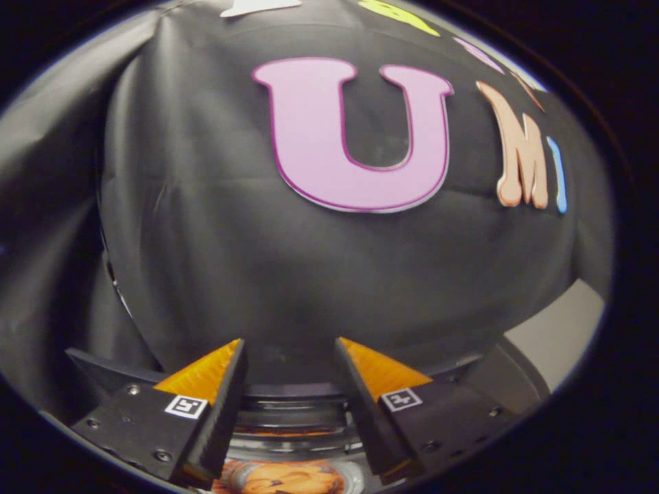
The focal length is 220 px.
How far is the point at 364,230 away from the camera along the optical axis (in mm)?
306

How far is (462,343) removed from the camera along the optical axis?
393 mm

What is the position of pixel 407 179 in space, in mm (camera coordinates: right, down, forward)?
(112, -108, 291)

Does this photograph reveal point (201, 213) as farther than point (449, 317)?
No

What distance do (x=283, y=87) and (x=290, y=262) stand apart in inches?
10.94

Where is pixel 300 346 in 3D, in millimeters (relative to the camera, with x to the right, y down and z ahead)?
(-42, 186, 334)

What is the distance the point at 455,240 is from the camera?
13.24 inches

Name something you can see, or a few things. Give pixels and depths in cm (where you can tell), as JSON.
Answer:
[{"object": "black cloth wall", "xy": [230, 227], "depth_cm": 26.8}, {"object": "dark slanted panel", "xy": [509, 377]}]

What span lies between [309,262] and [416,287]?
0.607 feet

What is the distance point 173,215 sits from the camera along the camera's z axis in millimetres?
236

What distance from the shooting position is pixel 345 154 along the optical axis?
267 mm

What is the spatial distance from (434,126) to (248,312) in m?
0.429

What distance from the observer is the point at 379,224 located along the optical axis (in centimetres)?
30.7

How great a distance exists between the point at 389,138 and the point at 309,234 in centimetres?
19.1

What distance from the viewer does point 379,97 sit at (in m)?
0.243

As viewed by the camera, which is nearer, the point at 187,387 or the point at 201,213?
the point at 187,387

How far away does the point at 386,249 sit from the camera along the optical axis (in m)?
0.320

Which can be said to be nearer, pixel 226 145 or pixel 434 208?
pixel 226 145
